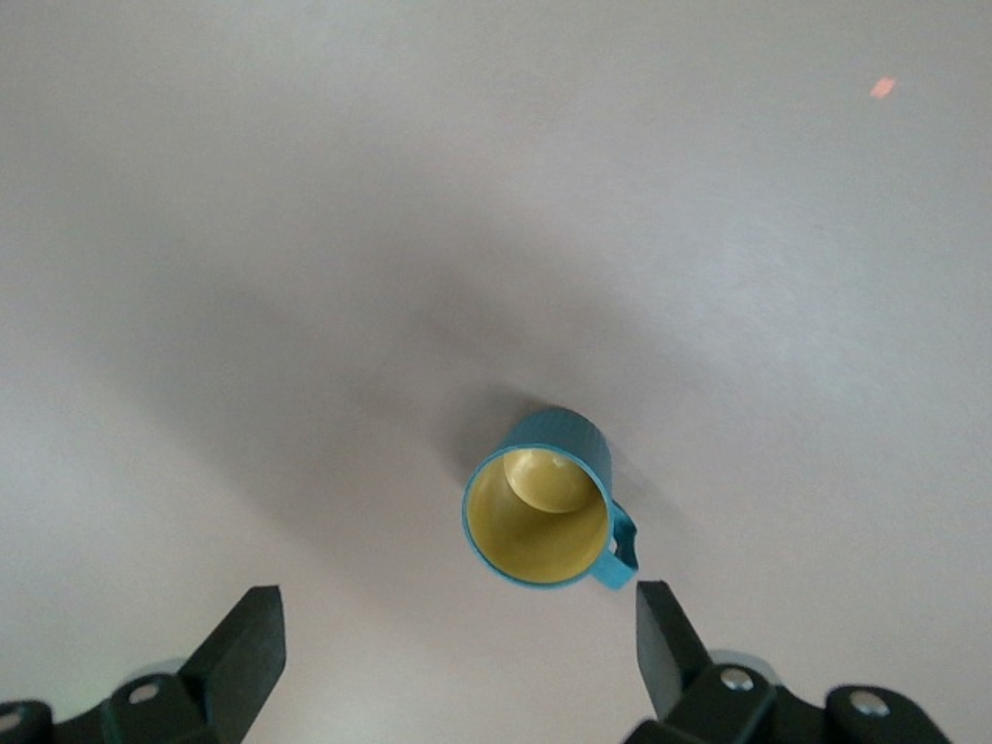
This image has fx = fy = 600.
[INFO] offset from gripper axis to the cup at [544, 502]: 44 mm right / 56 mm down
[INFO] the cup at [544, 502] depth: 410 mm
